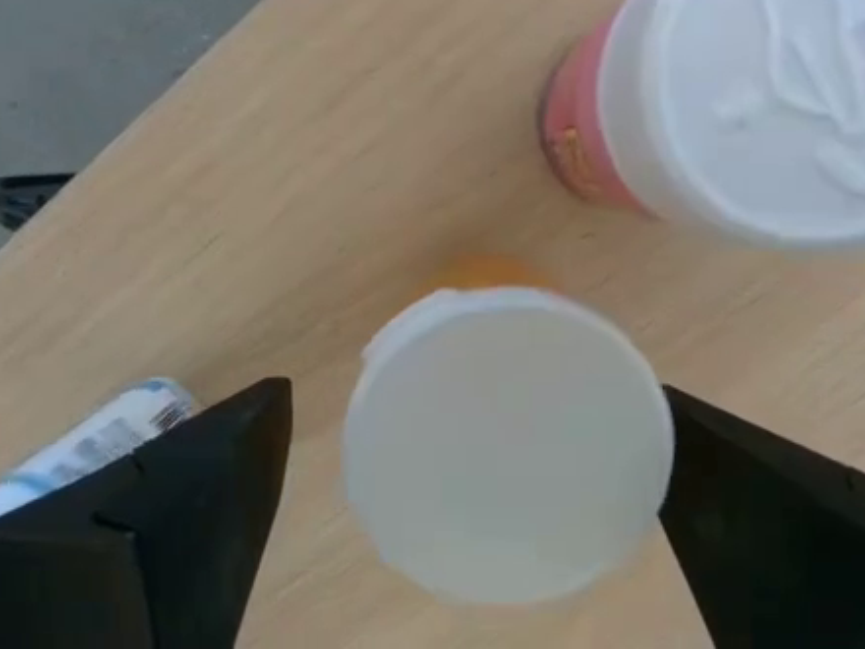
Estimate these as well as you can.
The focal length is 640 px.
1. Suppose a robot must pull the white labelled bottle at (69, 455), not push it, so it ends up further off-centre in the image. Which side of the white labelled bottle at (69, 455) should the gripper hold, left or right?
Left.
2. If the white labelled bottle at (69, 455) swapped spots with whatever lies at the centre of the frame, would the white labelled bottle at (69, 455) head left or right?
Right.
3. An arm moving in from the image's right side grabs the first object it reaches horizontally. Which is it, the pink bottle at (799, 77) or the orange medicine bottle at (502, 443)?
The pink bottle.
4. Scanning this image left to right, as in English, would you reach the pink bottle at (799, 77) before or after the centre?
After.
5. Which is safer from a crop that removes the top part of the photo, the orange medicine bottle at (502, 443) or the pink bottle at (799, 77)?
The orange medicine bottle.
